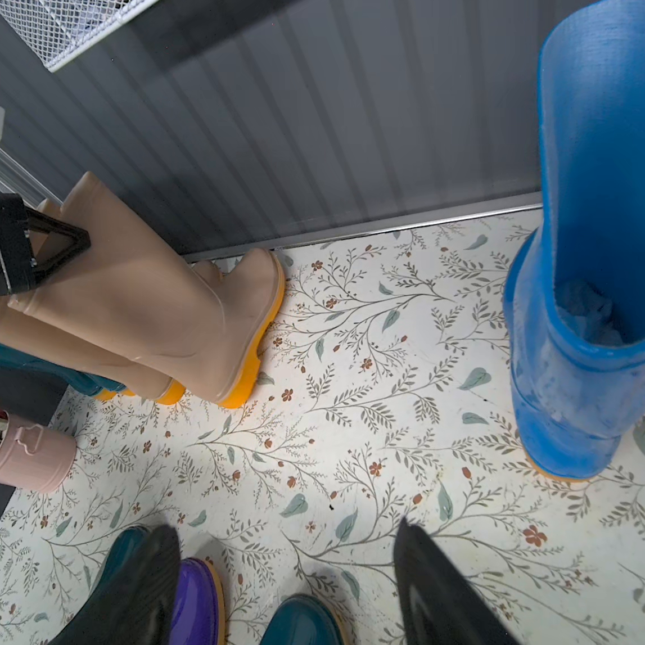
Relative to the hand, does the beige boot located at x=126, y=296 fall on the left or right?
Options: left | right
left
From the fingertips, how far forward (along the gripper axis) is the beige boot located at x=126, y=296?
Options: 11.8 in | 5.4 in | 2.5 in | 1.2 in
11.8 in
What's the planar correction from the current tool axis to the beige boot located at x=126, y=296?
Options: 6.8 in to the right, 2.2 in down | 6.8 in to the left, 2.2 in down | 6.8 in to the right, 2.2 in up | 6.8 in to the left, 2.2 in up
6.8 in to the left, 2.2 in down
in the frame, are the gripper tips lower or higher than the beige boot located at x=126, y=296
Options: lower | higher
lower
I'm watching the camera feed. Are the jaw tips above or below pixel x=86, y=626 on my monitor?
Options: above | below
above
